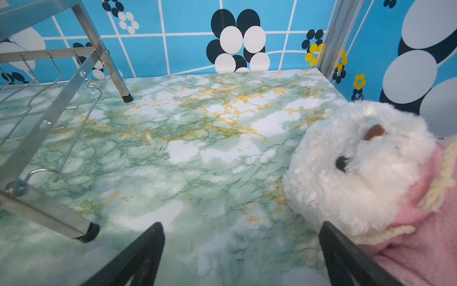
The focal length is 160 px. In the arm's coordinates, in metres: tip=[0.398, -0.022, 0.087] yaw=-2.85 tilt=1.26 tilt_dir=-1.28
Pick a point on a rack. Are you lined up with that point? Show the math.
Rack: pixel (53, 211)
Going straight down, the gripper lands at: (236, 260)
Error right in the image ≈ -0.141 m
Error up in the image ≈ 0.017 m
Image right, in the arm's axes = (cos(yaw), sin(yaw)) = (cos(-2.85), sin(-2.85)) = (-0.958, -0.287)
Image up, in the arm's axes = (-sin(yaw), cos(yaw)) = (0.287, -0.958)
Move = error right × image right + error up × image up = -0.141 × (-0.958, -0.287) + 0.017 × (0.287, -0.958) = (0.140, 0.024) m
Target = tip + move = (0.398, -0.022) + (0.140, 0.024) = (0.538, 0.002) m
Length of the move = √(0.140² + 0.024²) = 0.142 m
Lined up (within 0.02 m)? 0.142 ≥ 0.02, so no
